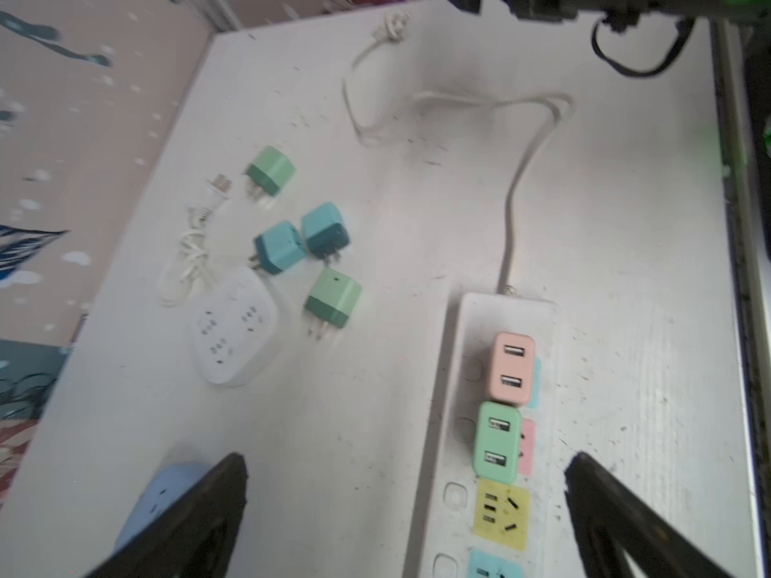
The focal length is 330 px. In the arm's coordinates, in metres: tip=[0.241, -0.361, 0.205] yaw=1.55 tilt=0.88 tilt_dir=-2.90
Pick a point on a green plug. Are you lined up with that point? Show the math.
Green plug: pixel (495, 440)
Where the gripper would land if lowered vertically: (467, 439)
Error right in the picture ≈ 0.022 m
Error up in the picture ≈ 0.002 m
Picture right, in the arm's axes = (cos(yaw), sin(yaw)) = (cos(1.55), sin(1.55)) = (0.021, 1.000)
Picture up, in the arm's axes = (-sin(yaw), cos(yaw)) = (-1.000, 0.021)
Move = error right · picture right + error up · picture up = 0.022 · (0.021, 1.000) + 0.002 · (-1.000, 0.021) = (-0.002, 0.022) m
Goal = tip + move = (0.241, -0.361) + (-0.002, 0.022) = (0.239, -0.339) m
Length of the move = √((-0.002)² + 0.022²) = 0.022 m
Lined up (within 0.02 m)? 0.022 ≥ 0.02, so no
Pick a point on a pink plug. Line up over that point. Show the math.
Pink plug: pixel (511, 367)
Where the gripper would land if lowered vertically: (467, 439)
Error right in the picture ≈ 0.036 m
Error up in the picture ≈ 0.042 m
Picture right, in the arm's axes = (cos(yaw), sin(yaw)) = (cos(1.55), sin(1.55)) = (0.021, 1.000)
Picture up, in the arm's axes = (-sin(yaw), cos(yaw)) = (-1.000, 0.021)
Move = error right · picture right + error up · picture up = 0.036 · (0.021, 1.000) + 0.042 · (-1.000, 0.021) = (-0.041, 0.037) m
Goal = tip + move = (0.241, -0.361) + (-0.041, 0.037) = (0.200, -0.324) m
Length of the move = √((-0.041)² + 0.037²) = 0.055 m
Lined up before moving (within 0.02 m)? 0.055 ≥ 0.02, so no
